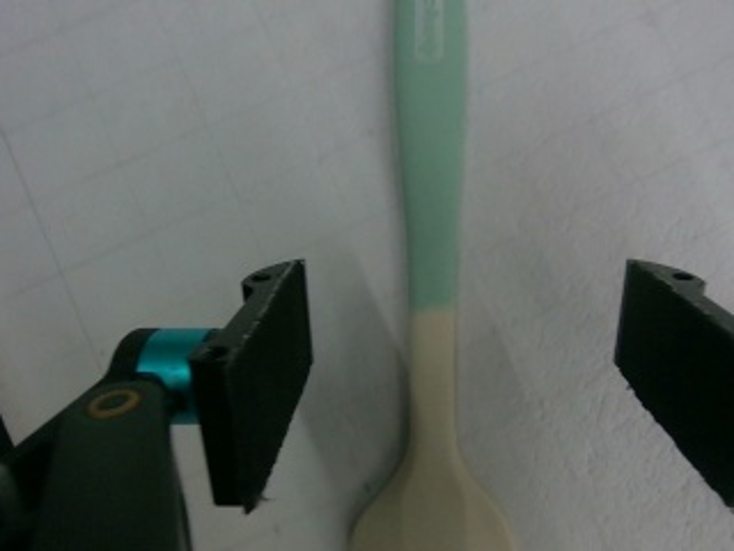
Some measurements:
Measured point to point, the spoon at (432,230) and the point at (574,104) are 5 centimetres apart.
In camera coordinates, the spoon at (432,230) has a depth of 13 centimetres.
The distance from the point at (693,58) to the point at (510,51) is 5 centimetres.
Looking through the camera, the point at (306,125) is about 13 centimetres away.
